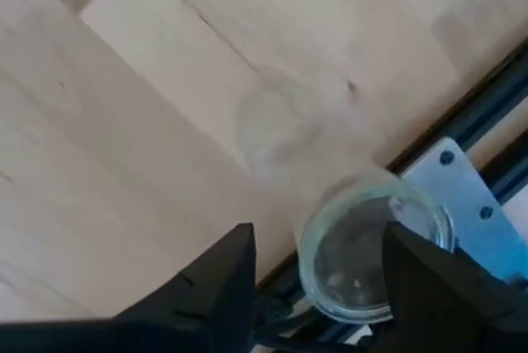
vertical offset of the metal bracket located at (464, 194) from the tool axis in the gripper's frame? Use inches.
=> Down 1.7 inches.
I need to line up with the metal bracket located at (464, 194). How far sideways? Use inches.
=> Right 4.1 inches.
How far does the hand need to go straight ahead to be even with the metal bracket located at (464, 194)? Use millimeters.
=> 137 millimeters.
